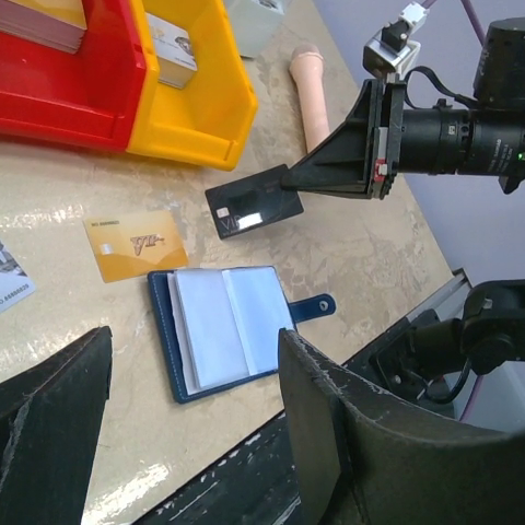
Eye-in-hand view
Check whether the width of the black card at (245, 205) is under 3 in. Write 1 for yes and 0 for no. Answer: 1
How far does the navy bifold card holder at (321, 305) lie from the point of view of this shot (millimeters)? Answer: 416
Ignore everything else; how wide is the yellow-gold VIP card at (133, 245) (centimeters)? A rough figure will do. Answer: 5
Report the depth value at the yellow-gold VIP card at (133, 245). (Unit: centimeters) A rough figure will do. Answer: 34
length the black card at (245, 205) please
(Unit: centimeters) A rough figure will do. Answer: 8
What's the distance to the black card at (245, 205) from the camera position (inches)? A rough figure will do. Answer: 16
